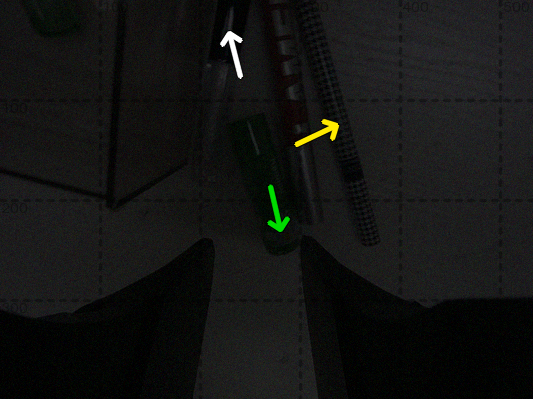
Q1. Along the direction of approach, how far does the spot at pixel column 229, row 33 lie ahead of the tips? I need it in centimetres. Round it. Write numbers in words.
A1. Six centimetres

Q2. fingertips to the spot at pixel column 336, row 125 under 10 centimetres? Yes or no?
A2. Yes

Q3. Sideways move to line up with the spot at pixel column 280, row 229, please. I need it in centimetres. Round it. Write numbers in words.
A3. One centimetre right

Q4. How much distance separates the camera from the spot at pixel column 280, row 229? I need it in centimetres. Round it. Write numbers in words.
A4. Fifteen centimetres

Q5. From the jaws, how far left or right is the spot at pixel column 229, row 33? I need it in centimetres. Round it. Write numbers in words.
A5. One centimetre left

